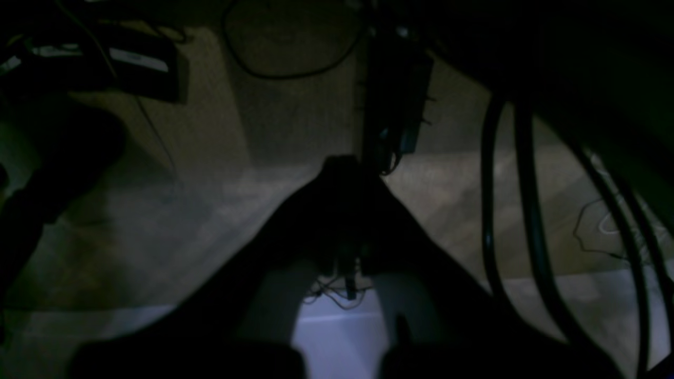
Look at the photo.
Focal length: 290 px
### Point to a dark box. Answer 'n/a' if you can't see it.
(132, 63)

